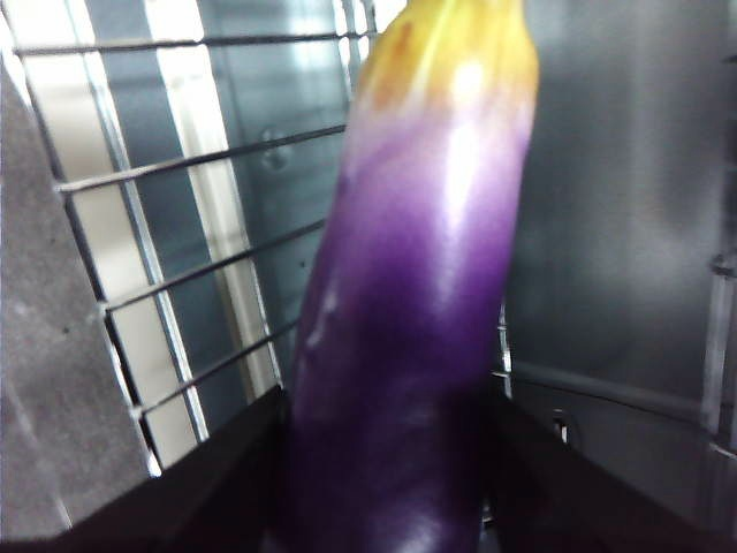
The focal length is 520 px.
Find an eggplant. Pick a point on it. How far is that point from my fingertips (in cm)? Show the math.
Where the fingertips would meet: pixel (381, 399), depth: about 12.3 cm
Eggplant: pixel (415, 323), depth: about 8.5 cm
Forward = object depth - fingertip depth = 8.5 - 12.3 = -3.8 cm
Right of the fingertips: about 0.5 cm
Down from the fingertips: about -2.2 cm
Straight-line distance = sqrt(forward^2 + right^2 + down^2) = sqrt((-3.8)^2 + 0.5^2 + (-2.2)^2) = 4.4 cm
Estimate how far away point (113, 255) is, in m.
0.17
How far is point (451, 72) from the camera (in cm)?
8.7
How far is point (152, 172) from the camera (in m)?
0.18
